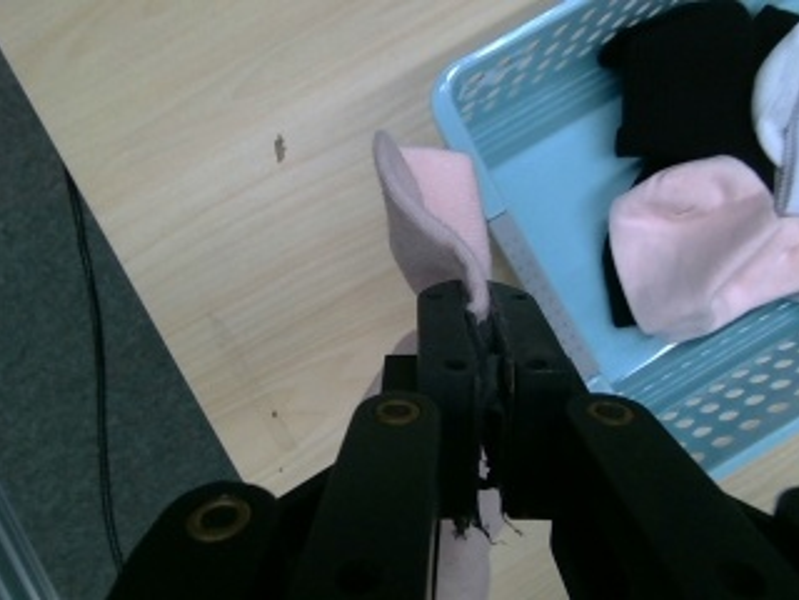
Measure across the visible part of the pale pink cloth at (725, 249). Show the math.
Physical size ≈ 8.5 cm
Opposite edges: (688, 163), (750, 307)
Size in the image = √((750 − 688)² + (307 − 163)²) = 157 px
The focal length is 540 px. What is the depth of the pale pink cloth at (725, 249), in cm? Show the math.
Distance from the camera = focal length × physical size / size in the image = 540 × 8.5 / 157 = 29.2 cm
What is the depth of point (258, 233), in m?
0.31
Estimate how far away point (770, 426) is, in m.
0.24
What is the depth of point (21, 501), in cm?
91.4
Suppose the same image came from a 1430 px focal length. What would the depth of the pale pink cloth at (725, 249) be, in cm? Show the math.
Distance from the camera = focal length × physical size / size in the image = 1430 × 8.5 / 157 = 77.4 cm
